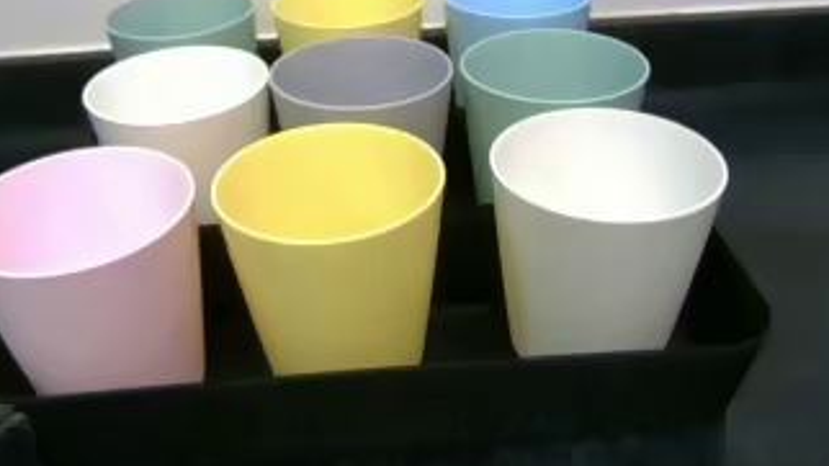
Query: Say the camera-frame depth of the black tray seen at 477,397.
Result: 26.6 cm
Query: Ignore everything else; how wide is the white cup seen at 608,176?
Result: 6.3 cm
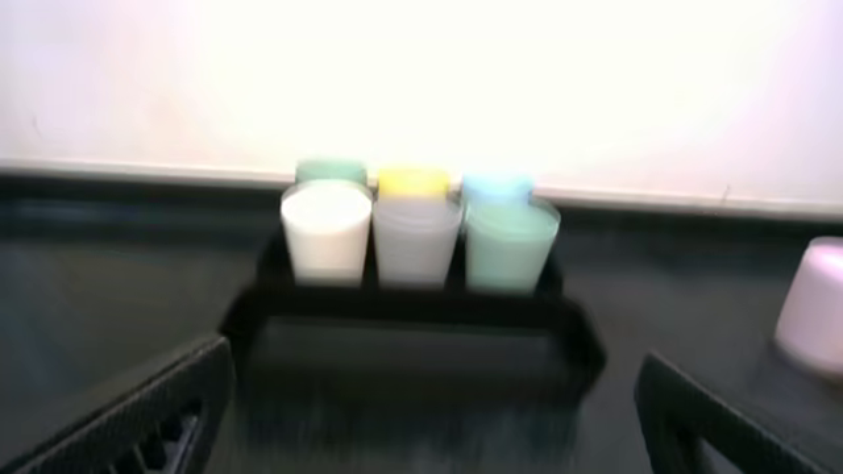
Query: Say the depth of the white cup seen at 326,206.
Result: 36.1 cm
